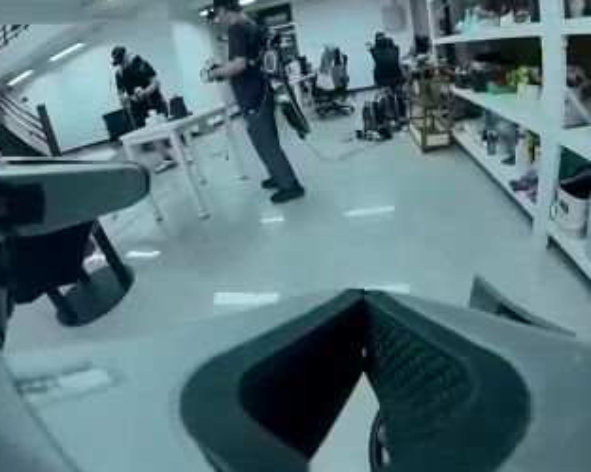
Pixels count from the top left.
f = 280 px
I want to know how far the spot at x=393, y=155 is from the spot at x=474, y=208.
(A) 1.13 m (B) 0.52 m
(A)
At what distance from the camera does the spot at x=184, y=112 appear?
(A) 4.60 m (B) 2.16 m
(B)
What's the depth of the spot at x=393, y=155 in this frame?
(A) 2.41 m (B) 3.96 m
(A)
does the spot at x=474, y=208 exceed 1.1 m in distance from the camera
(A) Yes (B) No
(A)
